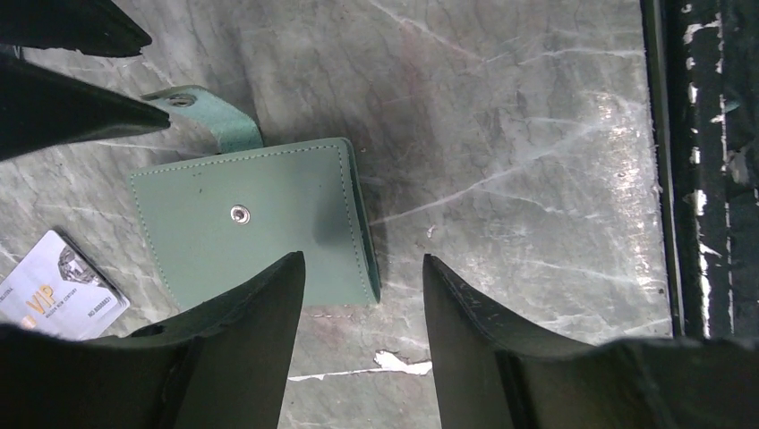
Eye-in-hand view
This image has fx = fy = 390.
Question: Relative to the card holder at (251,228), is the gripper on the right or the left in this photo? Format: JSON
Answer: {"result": "right"}

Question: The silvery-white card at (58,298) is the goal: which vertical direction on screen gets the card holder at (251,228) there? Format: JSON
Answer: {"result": "down"}

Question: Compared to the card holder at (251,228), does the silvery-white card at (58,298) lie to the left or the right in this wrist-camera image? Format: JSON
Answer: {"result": "left"}

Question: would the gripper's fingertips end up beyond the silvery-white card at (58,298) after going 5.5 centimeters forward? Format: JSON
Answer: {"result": true}

